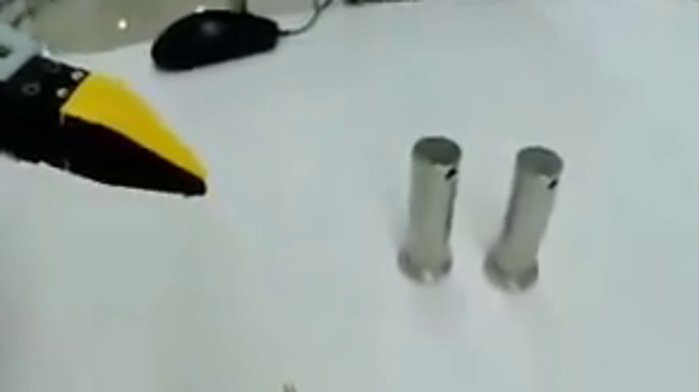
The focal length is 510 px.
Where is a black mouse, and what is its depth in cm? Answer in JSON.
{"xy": [216, 34], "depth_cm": 39.7}
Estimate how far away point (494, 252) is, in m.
0.219
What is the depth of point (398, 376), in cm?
19.0
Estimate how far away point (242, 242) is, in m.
0.253
